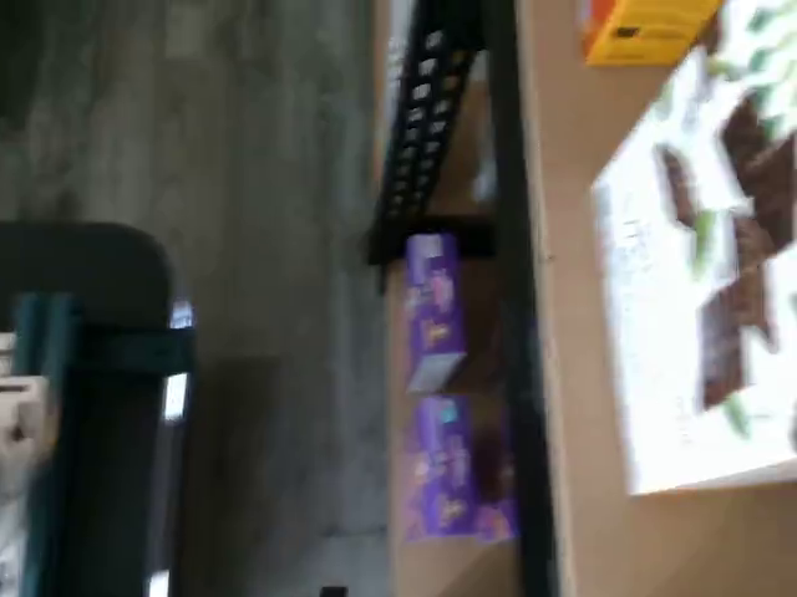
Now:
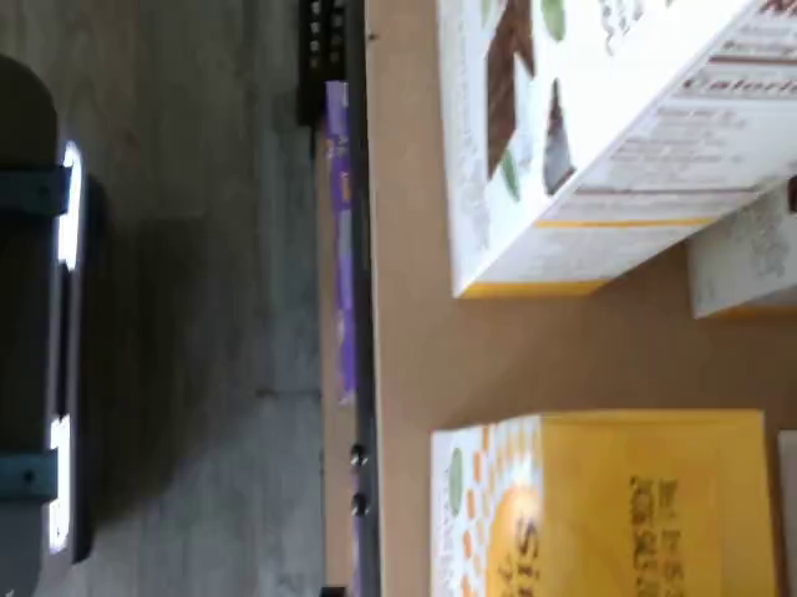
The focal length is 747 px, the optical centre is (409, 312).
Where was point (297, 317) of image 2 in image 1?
[364, 452]
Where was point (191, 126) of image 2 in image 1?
[268, 268]
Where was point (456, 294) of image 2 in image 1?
[637, 493]
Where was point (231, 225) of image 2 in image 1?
[303, 361]
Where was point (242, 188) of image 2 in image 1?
[314, 326]
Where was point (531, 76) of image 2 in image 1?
[771, 351]
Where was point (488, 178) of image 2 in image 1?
[699, 410]
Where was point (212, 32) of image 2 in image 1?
[289, 183]
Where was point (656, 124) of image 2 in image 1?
out of view
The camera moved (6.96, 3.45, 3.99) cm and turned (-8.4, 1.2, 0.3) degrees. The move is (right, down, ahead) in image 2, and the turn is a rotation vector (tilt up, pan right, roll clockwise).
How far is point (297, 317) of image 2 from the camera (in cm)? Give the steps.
In image 1: (364, 452)
Lens distortion: small
With the camera's turn undone = (364, 452) rotated by (8.4, -1.2, -0.3) degrees = (350, 341)
Shift in x = 350 − 297 = 53 px
Pixels from centre = 350 − 409 = -59 px
Depth = (focal length × move right − pixels from centre × move ahead) / shift = (747 × 6.96 − (-59) × 3.99) / 53 = (5199.12 − (-235.41)) / 53 = 5434.53 / 53 = 102.5 cm
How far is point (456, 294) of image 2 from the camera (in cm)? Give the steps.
In image 1: (637, 493)
Lens distortion: small
With the camera's turn undone = (637, 493) rotated by (8.4, -1.2, -0.3) degrees = (615, 378)
Shift in x = 615 − 456 = 159 px
Pixels from centre = 615 − 409 = 206 px
Depth = (focal length × move right − pixels from centre × move ahead) / shift = (747 × 6.96 − 206 × 3.99) / 159 = (5199.12 − 821.94) / 159 = 4377.18 / 159 = 27.5 cm
